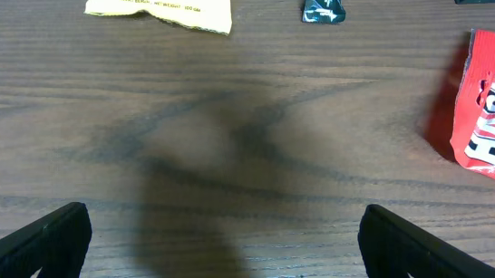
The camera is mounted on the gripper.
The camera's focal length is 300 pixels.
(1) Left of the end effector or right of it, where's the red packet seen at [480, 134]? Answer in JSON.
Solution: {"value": "right"}
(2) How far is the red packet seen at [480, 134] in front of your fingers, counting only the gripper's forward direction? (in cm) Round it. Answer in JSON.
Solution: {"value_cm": 9}
